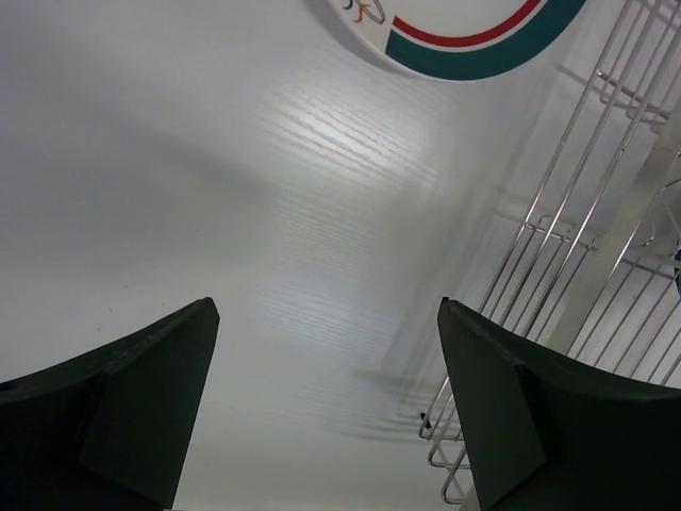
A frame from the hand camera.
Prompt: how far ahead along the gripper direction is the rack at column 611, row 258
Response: 5.5 centimetres.

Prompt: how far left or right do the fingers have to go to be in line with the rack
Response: 14.7 centimetres to the right.

